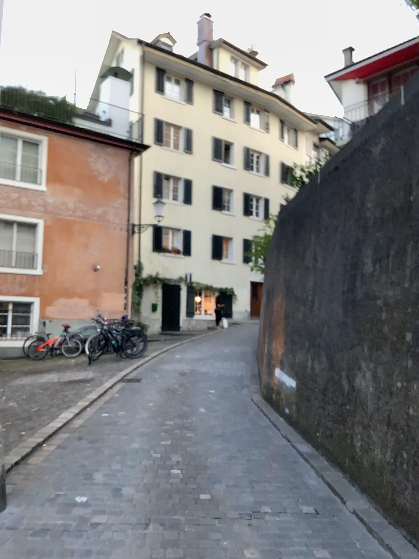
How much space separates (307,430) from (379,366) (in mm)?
1523

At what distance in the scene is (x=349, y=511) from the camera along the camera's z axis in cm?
318

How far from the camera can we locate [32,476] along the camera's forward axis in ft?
11.7

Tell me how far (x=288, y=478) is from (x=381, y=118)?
2.97m

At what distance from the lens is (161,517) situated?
298 centimetres

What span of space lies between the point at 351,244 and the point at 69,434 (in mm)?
3283

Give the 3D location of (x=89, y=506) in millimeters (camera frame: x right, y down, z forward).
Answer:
(-781, 1527, 3078)

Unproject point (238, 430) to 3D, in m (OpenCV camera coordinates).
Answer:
(0.31, 1.65, 4.95)

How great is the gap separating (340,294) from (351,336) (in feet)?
1.49

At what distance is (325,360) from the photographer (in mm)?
4441

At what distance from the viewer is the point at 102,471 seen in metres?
3.70

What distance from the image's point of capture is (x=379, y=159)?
374 cm

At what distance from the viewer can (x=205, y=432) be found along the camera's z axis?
484 centimetres

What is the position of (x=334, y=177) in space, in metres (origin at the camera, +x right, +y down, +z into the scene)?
(1.28, -0.98, 4.78)

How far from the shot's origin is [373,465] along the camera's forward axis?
325 centimetres

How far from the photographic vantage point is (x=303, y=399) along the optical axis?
4.88 meters
